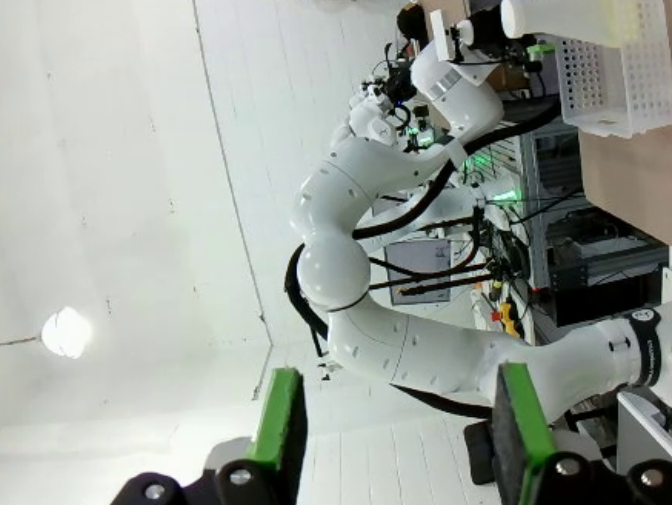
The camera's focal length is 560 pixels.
Prompt: Say whether the basket located at (608, 82) sits closer to the lens than the spot at pixel (512, 219) does.
Response: yes

Prompt: Is the spot at pixel (191, 368) nearer the camera than the spot at pixel (157, 131), or is it the reverse?
Response: spot at pixel (157, 131)

Prompt: Is the spot at pixel (635, 70) nearer the camera than the spot at pixel (254, 225), or is it the reverse?
Response: spot at pixel (635, 70)

Prompt: What's the z-distance of the spot at pixel (68, 441) from the camera (meters)?
Response: 4.20

Prompt: Depth to the spot at pixel (169, 168), please. Measure in meters.
Response: 4.42

